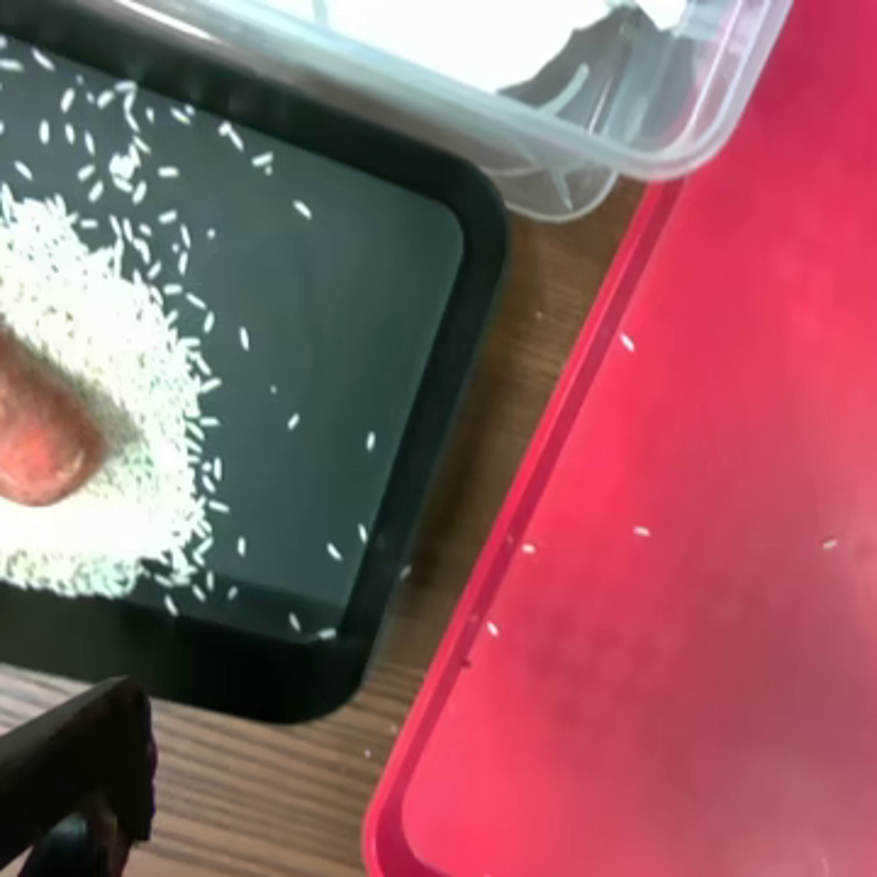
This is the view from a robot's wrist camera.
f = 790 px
Input: Which way, and how far, should the hand shift sideways to be centered on the food-waste black tray at (x=347, y=269)?
Output: Left 6.5 centimetres
Input: Advance the TCP 13 centimetres along its approach direction: would it remain short of the food-waste black tray at (x=347, y=269)? True or false?
Output: True
